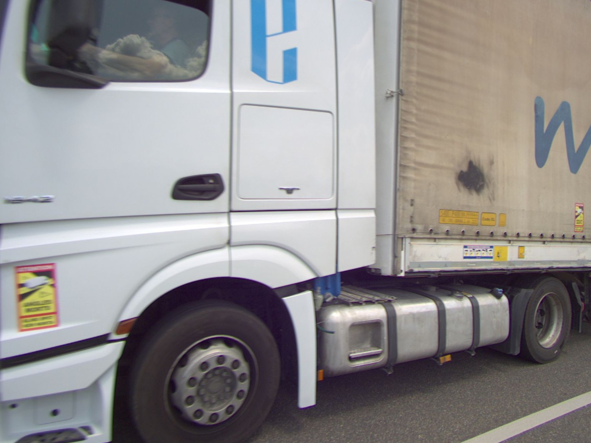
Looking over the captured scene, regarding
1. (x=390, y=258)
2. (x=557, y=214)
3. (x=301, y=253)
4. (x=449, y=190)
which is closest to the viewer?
(x=301, y=253)

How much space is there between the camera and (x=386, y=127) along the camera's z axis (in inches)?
116

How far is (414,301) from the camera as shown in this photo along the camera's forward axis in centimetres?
352

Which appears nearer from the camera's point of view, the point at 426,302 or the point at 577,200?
the point at 426,302

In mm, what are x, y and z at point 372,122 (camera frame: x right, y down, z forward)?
(591, -728, 2880)

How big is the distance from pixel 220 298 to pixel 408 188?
1.69m

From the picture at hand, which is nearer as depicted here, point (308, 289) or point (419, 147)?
point (308, 289)

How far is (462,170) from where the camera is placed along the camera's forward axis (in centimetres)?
334

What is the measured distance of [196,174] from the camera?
2335 millimetres

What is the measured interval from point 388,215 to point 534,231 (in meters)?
1.99

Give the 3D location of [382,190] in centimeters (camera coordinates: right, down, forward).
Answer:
(67, -23, 291)

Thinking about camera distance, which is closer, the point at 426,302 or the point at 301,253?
the point at 301,253

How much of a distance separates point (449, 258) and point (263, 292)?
1875mm

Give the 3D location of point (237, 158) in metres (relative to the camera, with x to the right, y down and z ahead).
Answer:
(-0.37, -0.38, 2.42)

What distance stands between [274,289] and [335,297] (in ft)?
3.28

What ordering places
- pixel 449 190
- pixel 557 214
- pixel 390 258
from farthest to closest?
1. pixel 557 214
2. pixel 449 190
3. pixel 390 258

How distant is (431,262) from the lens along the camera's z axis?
3139mm

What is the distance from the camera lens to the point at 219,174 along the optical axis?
2.37m

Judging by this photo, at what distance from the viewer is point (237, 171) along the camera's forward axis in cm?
242

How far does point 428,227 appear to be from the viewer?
317 centimetres

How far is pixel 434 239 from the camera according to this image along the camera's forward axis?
3.17 m

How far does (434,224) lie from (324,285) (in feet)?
3.89

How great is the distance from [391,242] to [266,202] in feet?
3.61
